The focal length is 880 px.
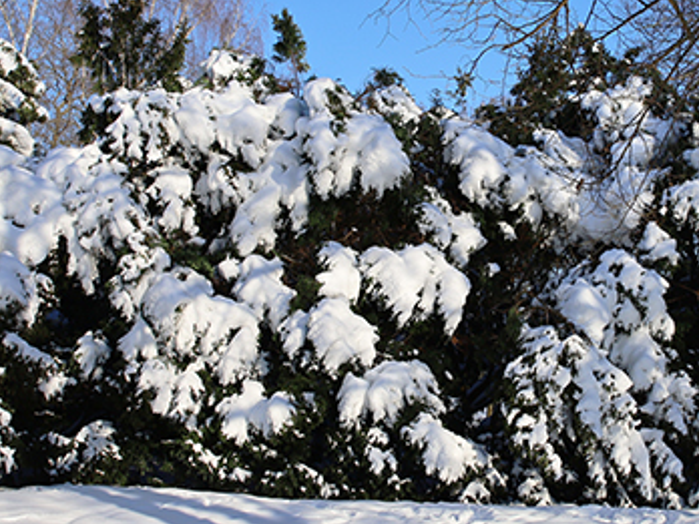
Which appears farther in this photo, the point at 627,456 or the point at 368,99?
the point at 368,99

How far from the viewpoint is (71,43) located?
21080 mm

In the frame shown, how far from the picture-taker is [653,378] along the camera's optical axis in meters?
6.32

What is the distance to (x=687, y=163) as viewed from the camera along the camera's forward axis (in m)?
7.02

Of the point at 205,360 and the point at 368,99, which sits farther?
the point at 368,99

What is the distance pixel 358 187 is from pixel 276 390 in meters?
1.60

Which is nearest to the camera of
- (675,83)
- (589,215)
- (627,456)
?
(675,83)

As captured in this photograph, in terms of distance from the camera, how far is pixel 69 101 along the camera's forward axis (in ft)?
67.5

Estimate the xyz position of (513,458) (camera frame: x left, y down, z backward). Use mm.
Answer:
(-1219, 1450, -6531)

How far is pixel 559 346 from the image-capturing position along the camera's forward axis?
6.26m

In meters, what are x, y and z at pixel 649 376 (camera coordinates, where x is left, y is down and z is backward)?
(-2.21, 0.85, -6.32)

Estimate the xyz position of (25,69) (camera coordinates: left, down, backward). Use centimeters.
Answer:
(334, -206, -1005)

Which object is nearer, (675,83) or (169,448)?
(675,83)

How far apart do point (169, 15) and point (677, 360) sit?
1411 cm

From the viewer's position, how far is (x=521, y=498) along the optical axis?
6337 mm

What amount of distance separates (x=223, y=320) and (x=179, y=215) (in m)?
1.02

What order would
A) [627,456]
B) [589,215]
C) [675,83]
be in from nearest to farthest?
[675,83], [627,456], [589,215]

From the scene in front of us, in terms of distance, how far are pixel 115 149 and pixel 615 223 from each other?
4.03 metres

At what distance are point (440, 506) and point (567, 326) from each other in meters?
1.69

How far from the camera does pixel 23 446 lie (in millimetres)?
6746

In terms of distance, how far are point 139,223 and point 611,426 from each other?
3.73m

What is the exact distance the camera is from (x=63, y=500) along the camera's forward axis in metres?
5.82

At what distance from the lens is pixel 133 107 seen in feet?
23.6
